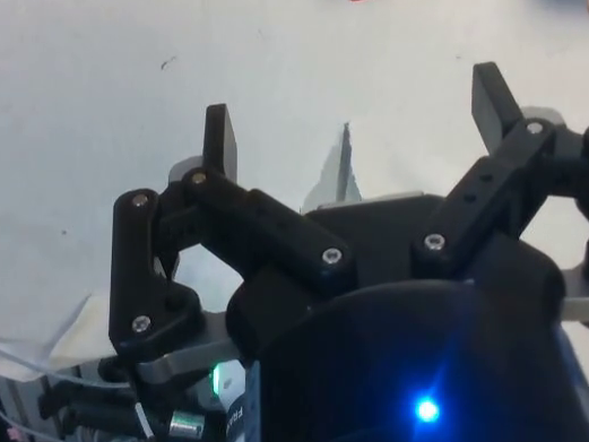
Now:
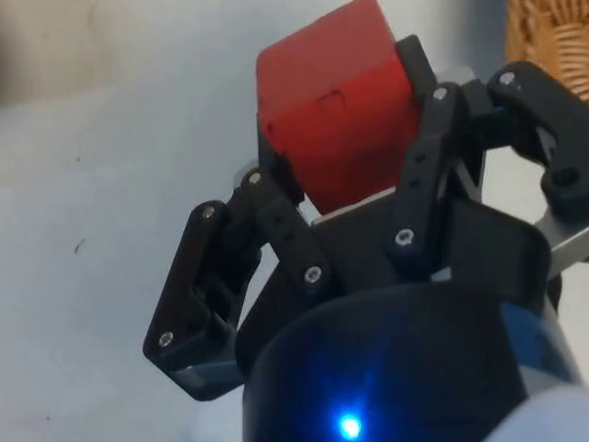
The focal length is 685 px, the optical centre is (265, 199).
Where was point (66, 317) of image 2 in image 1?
[125, 131]
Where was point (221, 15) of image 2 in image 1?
out of view
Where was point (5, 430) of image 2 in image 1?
[17, 236]
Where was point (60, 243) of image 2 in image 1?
[151, 56]
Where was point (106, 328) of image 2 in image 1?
[156, 151]
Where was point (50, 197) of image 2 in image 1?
[162, 7]
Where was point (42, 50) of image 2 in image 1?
out of view
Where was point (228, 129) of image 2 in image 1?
out of view
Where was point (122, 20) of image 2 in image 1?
out of view
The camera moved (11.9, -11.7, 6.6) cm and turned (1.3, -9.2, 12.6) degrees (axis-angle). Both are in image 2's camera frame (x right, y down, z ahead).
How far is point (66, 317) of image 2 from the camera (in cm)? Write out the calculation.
In image 1: (125, 131)
Lens distortion: small
Corrected for the turn = (125, 131) rotated by (-1.3, 9.2, -12.6) degrees = (227, 167)
Shift in x = 227 − 66 = 161 px
Pixels from centre = 227 − 265 = -38 px
Depth = (focal length × move right − pixels from centre × move ahead) / shift = (685 × 11.9 − (-38) × 6.6) / 161 = (8151.5 − (-250.8)) / 161 = 8402.3 / 161 = 52.2 cm
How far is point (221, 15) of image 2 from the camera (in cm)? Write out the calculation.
In image 1: out of view, so can't triangulate
Depth by eye ≈ 37.2 cm
